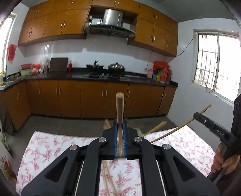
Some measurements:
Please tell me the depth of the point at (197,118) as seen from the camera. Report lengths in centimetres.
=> The camera is 16.2 cm from the point at (197,118).
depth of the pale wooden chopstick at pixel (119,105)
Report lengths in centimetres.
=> Approximately 9.5 cm.
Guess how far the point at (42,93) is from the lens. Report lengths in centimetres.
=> About 114.8 cm from the camera.
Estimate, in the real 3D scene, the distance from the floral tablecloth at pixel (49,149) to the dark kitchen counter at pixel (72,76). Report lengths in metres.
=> They're about 1.234 m apart.
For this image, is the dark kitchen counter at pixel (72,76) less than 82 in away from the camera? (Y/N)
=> Y
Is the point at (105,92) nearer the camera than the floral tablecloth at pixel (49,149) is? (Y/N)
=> N
